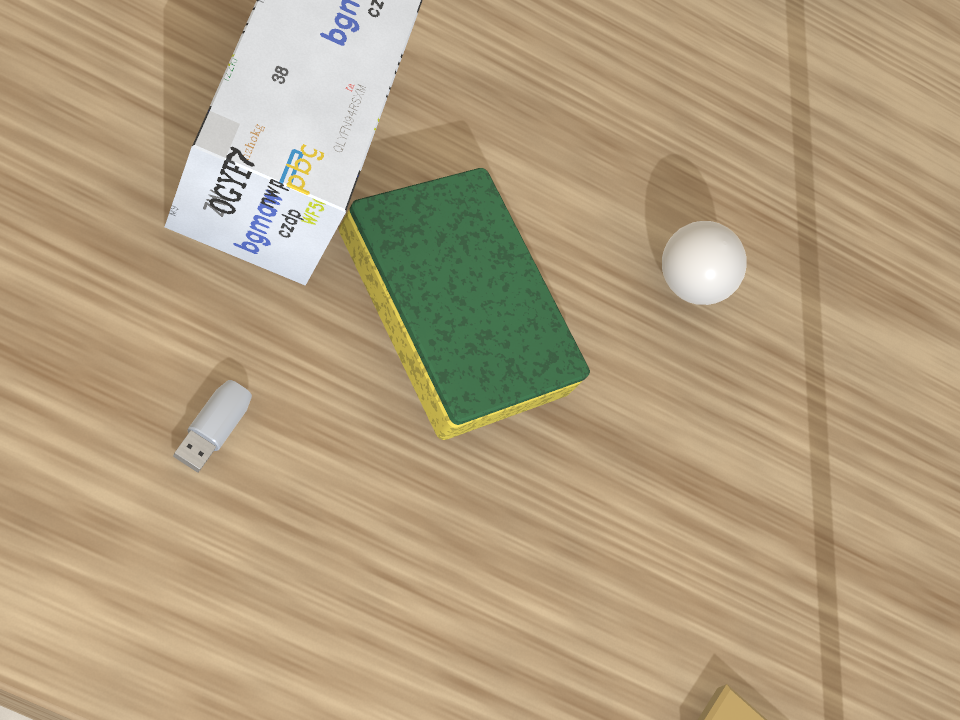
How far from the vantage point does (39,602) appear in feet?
1.74

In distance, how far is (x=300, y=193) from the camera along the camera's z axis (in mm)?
565

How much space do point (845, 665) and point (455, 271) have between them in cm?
24.7

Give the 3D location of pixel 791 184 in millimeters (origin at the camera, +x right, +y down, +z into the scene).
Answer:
(163, -92, 751)

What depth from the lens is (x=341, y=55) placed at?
0.60 m

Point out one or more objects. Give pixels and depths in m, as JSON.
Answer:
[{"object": "ball", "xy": [704, 262], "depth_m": 0.662}, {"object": "box", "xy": [291, 129], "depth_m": 0.574}]

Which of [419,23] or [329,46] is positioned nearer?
[329,46]

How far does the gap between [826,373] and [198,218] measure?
0.32 m

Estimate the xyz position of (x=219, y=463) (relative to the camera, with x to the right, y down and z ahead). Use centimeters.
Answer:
(-10.5, 4.2, 57.6)

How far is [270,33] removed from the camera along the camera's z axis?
59.0 cm

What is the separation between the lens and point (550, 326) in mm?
630

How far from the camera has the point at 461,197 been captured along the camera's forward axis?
0.64m

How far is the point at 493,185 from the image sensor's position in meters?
0.65

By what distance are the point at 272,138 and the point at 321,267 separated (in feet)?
0.26

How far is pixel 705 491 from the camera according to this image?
2.144 ft

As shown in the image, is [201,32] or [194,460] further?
[201,32]

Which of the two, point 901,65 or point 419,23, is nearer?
point 419,23

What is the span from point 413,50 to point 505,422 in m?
0.20
